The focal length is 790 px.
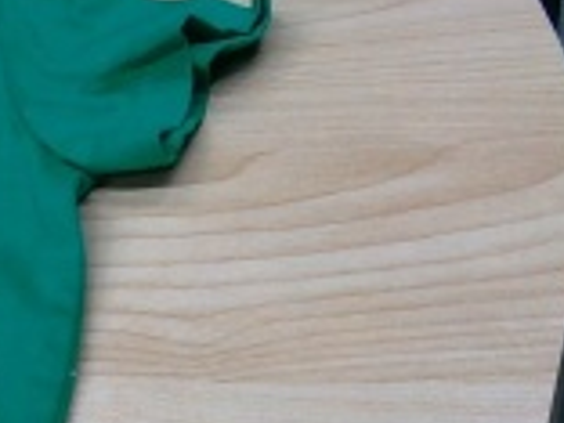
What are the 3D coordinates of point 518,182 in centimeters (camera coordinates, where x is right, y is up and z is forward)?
(5.9, 0.7, 21.0)

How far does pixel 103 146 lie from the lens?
225 millimetres

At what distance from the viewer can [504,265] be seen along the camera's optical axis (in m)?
0.18

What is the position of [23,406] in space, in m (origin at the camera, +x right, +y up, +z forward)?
(-0.053, -0.040, 0.154)

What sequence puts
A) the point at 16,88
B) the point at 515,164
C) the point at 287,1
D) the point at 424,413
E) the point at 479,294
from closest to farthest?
the point at 424,413 → the point at 479,294 → the point at 515,164 → the point at 16,88 → the point at 287,1

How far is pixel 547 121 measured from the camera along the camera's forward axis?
0.758ft

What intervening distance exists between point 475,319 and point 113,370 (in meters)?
0.08

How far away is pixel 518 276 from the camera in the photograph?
182 millimetres

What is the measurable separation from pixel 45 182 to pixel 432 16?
0.496 ft

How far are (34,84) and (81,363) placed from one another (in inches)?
4.98

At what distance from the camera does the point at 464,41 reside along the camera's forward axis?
27.2 cm

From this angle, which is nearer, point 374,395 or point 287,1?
point 374,395

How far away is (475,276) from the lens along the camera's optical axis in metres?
0.18

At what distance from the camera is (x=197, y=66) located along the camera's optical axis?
0.813 ft

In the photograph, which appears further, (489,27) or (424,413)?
(489,27)

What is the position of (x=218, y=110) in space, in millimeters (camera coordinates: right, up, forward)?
(-21, 31, 250)

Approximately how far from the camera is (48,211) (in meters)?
0.21

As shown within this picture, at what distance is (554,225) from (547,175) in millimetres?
21

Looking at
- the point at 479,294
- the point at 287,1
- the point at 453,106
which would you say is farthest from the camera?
the point at 287,1

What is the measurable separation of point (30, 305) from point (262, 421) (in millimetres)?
63

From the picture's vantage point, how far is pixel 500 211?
20.0 cm
